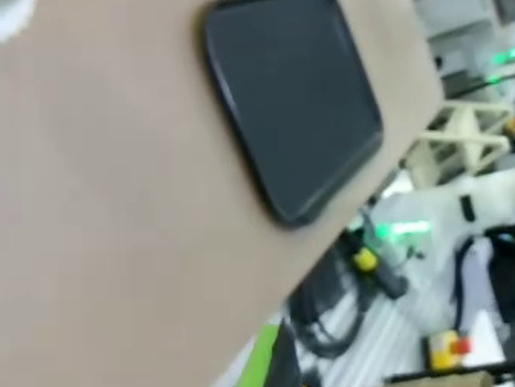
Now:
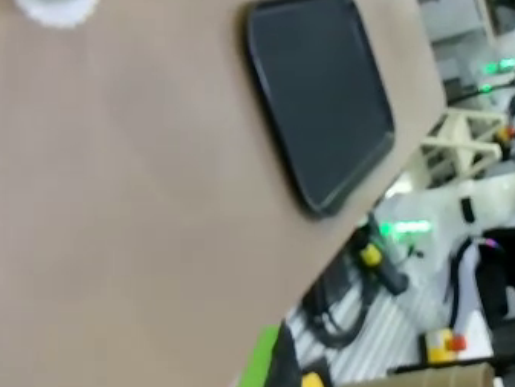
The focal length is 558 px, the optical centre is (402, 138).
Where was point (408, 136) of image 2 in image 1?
[399, 135]
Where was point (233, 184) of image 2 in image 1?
[191, 197]
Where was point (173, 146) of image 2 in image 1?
[119, 160]
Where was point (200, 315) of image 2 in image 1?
[154, 339]
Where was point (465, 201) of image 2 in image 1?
[464, 199]
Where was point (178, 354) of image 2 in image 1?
[129, 381]
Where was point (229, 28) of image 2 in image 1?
[186, 30]
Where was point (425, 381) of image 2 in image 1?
out of view
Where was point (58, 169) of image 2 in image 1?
out of view
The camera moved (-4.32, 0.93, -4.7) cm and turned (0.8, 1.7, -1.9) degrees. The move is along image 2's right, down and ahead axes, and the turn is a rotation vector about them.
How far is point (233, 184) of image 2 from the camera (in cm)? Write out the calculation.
Same point in image 1: (191, 197)
Lens distortion: too large to triangulate
Estimated depth ~ 51.1 cm
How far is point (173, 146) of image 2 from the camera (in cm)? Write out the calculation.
Same point in image 1: (119, 160)
Lens distortion: too large to triangulate
Estimated depth ~ 44.2 cm
